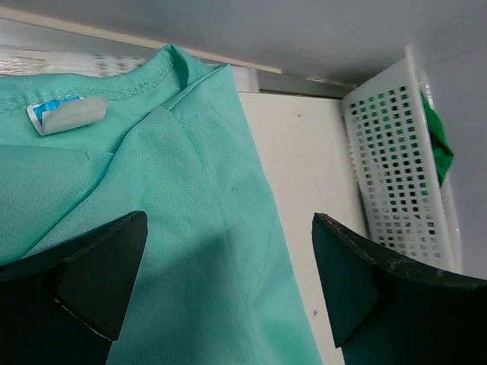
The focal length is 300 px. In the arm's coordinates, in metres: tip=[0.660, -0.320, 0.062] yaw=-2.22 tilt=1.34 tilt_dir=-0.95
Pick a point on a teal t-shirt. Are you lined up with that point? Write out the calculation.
Teal t-shirt: at (198, 229)
Where the gripper would land if it went straight down: (184, 225)
Error right in the image ≈ 0.011 m
Error up in the image ≈ -0.001 m
Image right, in the arm's axes = (cos(yaw), sin(yaw)) = (cos(-2.22), sin(-2.22)) = (-0.605, -0.797)
Image up, in the arm's axes = (-sin(yaw), cos(yaw)) = (0.797, -0.605)
Move = error right × image right + error up × image up = 0.011 × (-0.605, -0.797) + (-0.001) × (0.797, -0.605) = (-0.007, -0.008) m
Target = tip + move = (0.660, -0.320) + (-0.007, -0.008) = (0.653, -0.328) m
Length of the move = √((-0.007)² + (-0.008)²) = 0.011 m
Lined up (within 0.02 m)? 0.011 < 0.02, so yes
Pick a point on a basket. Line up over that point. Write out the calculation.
Basket: at (388, 168)
Where the gripper would land if it went straight down: (184, 225)
Error right in the image ≈ 0.314 m
Error up in the image ≈ 0.117 m
Image right, in the arm's axes = (cos(yaw), sin(yaw)) = (cos(-2.22), sin(-2.22)) = (-0.605, -0.797)
Image up, in the arm's axes = (-sin(yaw), cos(yaw)) = (0.797, -0.605)
Move = error right × image right + error up × image up = 0.314 × (-0.605, -0.797) + 0.117 × (0.797, -0.605) = (-0.097, -0.321) m
Target = tip + move = (0.660, -0.320) + (-0.097, -0.321) = (0.563, -0.641) m
Length of the move = √((-0.097)² + (-0.321)²) = 0.335 m
Lined up before the move (within 0.02 m)? 0.335 ≥ 0.02, so no
